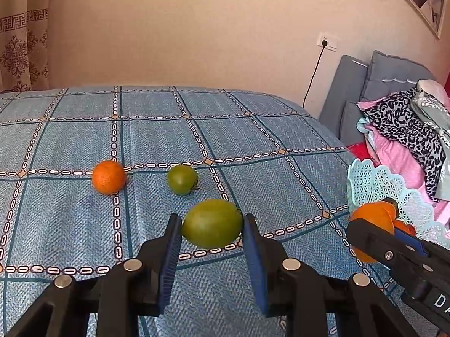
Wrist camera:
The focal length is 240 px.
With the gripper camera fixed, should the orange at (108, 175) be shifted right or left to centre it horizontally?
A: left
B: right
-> B
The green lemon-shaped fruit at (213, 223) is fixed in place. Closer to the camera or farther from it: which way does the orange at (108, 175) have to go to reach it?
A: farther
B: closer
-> B
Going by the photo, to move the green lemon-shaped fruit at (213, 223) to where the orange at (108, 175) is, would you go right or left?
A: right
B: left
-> B
